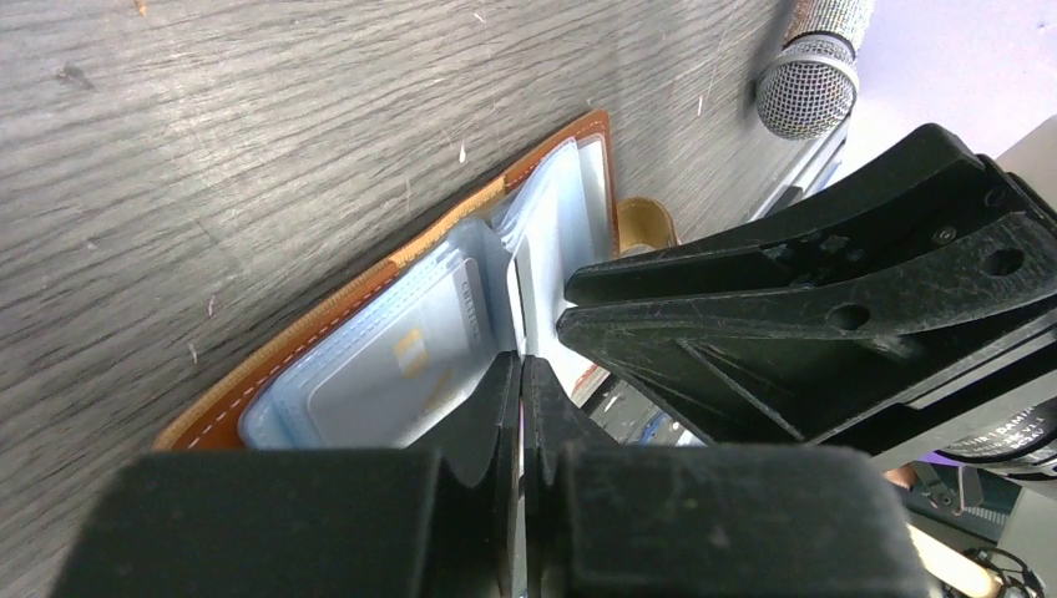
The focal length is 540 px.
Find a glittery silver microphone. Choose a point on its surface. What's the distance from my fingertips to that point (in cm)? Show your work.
Where the fingertips would meet: pixel (516, 367), depth: about 14.9 cm
Glittery silver microphone: pixel (809, 81), depth: about 27.7 cm
Forward = object depth - fingertip depth = 27.7 - 14.9 = 12.8 cm
Right of the fingertips: about 14.9 cm
Down from the fingertips: about -13.2 cm
Straight-line distance = sqrt(forward^2 + right^2 + down^2) = sqrt(12.8^2 + 14.9^2 + (-13.2)^2) = 23.7 cm
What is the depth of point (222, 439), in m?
0.10
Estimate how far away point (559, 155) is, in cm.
16.4
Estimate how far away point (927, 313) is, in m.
0.13
